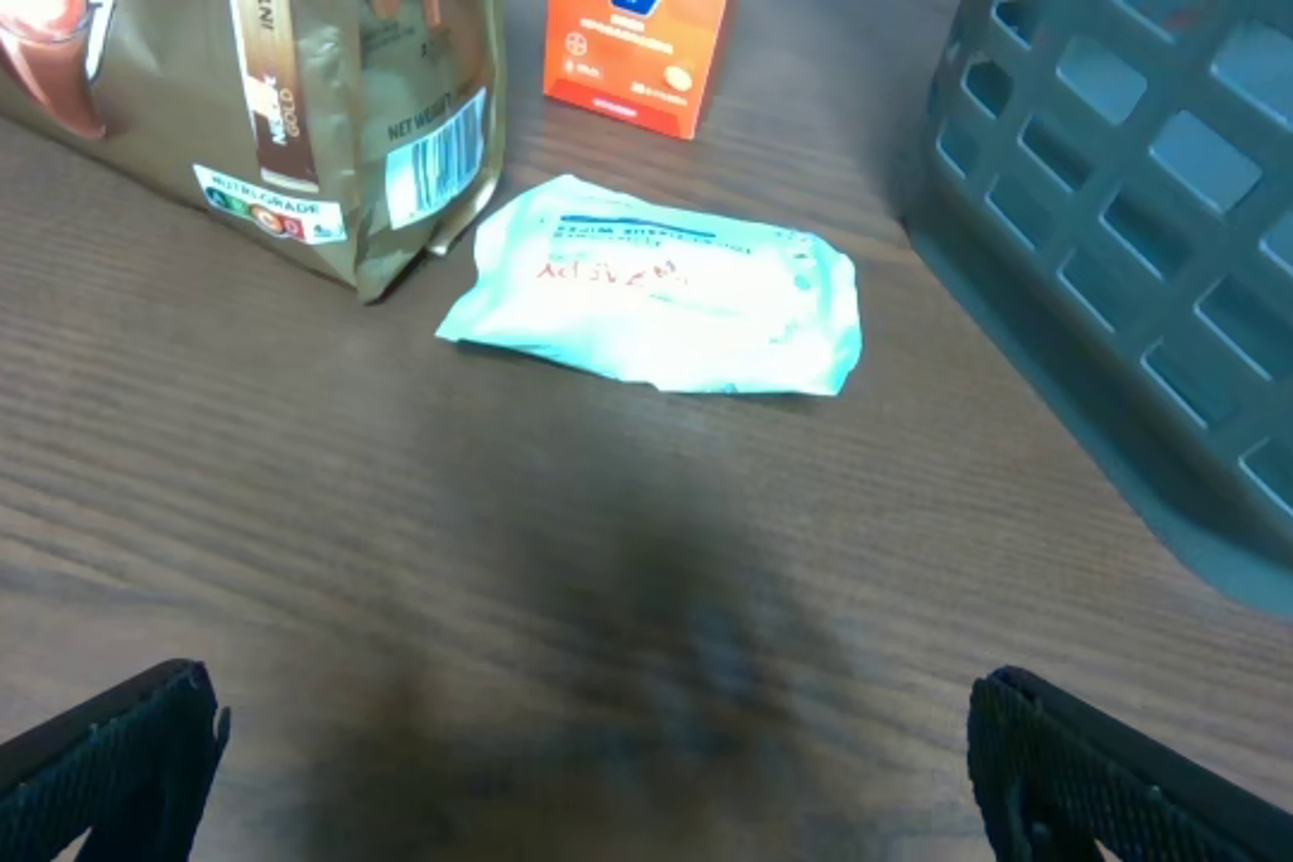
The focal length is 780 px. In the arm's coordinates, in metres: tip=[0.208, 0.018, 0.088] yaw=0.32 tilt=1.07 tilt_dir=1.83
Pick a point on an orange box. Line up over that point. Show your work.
Orange box: at (626, 46)
Where the gripper would land: (538, 829)
Gap right in the picture ≈ 0.020 m
Gap up in the picture ≈ 0.269 m
Picture right, in the arm's axes = (cos(yaw), sin(yaw)) = (cos(0.32), sin(0.32)) = (0.949, 0.315)
Picture up, in the arm's axes = (-sin(yaw), cos(yaw)) = (-0.315, 0.949)
Move = gap right × picture right + gap up × picture up = 0.020 × (0.949, 0.315) + 0.269 × (-0.315, 0.949) = (-0.066, 0.262) m
Target = tip + move = (0.208, 0.018) + (-0.066, 0.262) = (0.142, 0.280) m
Length of the move = √((-0.066)² + 0.262²) = 0.270 m
Lined up before the move (within 0.02 m)? 0.270 ≥ 0.02, so no
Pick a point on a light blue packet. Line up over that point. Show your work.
Light blue packet: at (678, 300)
Where the gripper would land: (538, 829)
Gap right in the picture ≈ 0.034 m
Gap up in the picture ≈ 0.140 m
Picture right, in the arm's axes = (cos(yaw), sin(yaw)) = (cos(0.32), sin(0.32)) = (0.949, 0.315)
Picture up, in the arm's axes = (-sin(yaw), cos(yaw)) = (-0.315, 0.949)
Move = gap right × picture right + gap up × picture up = 0.034 × (0.949, 0.315) + 0.140 × (-0.315, 0.949) = (-0.012, 0.144) m
Target = tip + move = (0.208, 0.018) + (-0.012, 0.144) = (0.196, 0.162) m
Length of the move = √((-0.012)² + 0.144²) = 0.144 m
Lined up before the move (within 0.02 m)? 0.144 ≥ 0.02, so no
